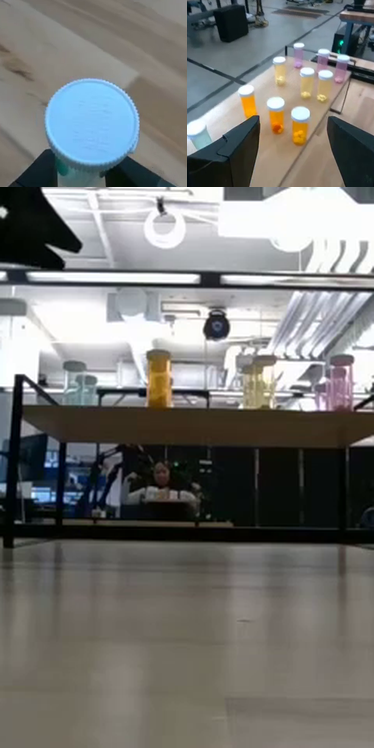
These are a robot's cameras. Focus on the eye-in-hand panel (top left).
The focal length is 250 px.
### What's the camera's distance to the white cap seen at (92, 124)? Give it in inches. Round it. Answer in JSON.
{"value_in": 3}

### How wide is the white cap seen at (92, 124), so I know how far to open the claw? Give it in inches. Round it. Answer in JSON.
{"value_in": 1}

